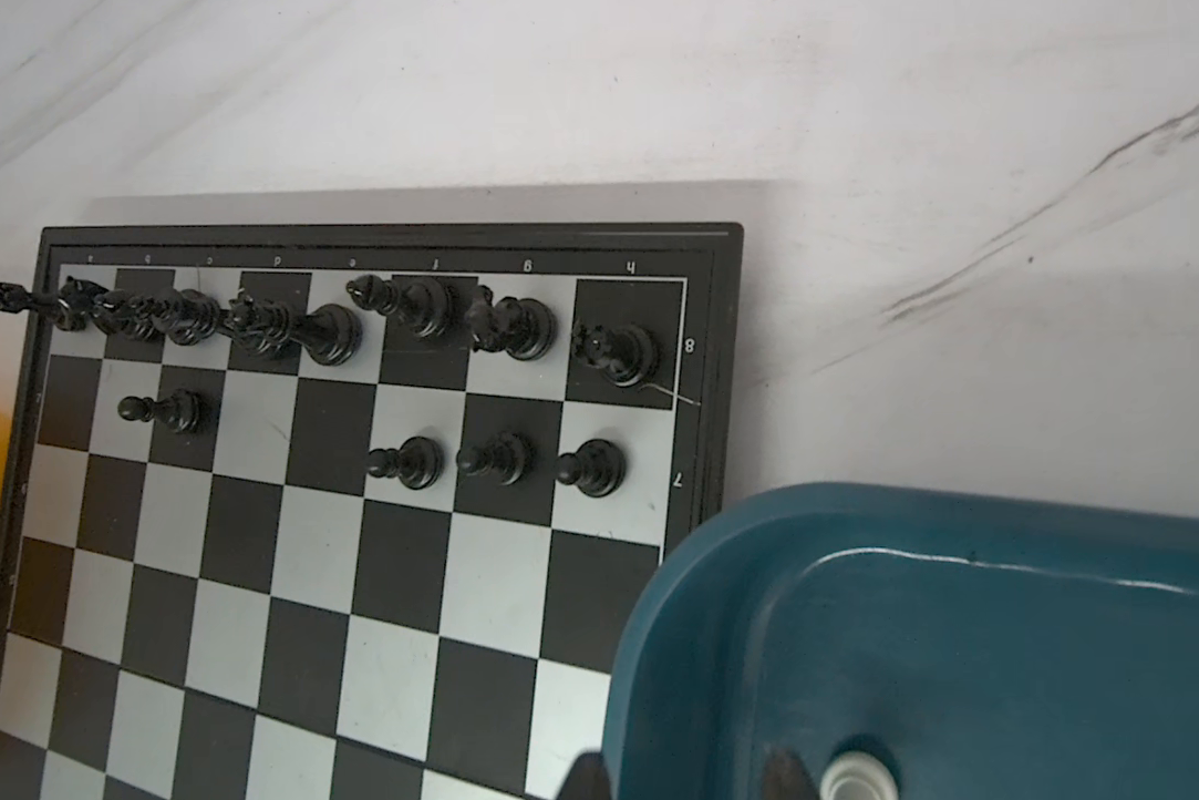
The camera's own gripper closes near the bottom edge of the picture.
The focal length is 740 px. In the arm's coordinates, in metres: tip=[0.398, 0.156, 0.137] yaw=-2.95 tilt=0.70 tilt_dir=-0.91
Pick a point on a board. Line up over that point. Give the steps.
Board: at (297, 665)
Spot straight below the gripper: (825, 626)
Offset right in the image ≈ -0.175 m
Offset up in the image ≈ -0.019 m
Image right, in the arm's axes = (cos(yaw), sin(yaw)) = (cos(-2.95), sin(-2.95)) = (-0.982, -0.190)
Image up, in the arm's axes = (-sin(yaw), cos(yaw)) = (0.190, -0.982)
Move = offset right × image right + offset up × image up = -0.175 × (-0.982, -0.190) + (-0.019) × (0.190, -0.982) = (0.168, 0.052) m
Goal = tip + move = (0.398, 0.156) + (0.168, 0.052) = (0.566, 0.208) m
Length of the move = √(0.168² + 0.052²) = 0.176 m
Lined up before the move (within 0.02 m)? 0.176 ≥ 0.02, so no
